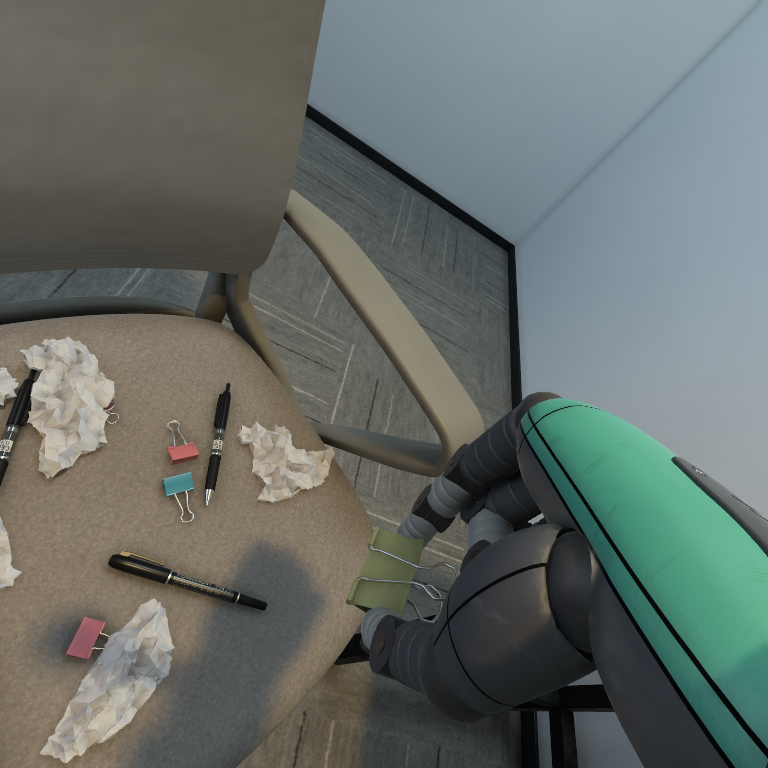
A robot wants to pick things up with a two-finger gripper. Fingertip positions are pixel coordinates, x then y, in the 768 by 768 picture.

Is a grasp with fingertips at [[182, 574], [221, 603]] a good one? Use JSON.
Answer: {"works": false, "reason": "too_narrow"}

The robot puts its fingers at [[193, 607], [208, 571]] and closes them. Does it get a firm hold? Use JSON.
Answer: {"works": true}

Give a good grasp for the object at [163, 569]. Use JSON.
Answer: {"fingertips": [[182, 604], [198, 566]]}

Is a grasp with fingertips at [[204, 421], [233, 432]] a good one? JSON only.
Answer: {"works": true}

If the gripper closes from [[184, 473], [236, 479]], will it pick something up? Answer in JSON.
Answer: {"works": false, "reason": "blocked"}

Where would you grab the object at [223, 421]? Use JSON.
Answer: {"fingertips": [[205, 426], [233, 428]]}

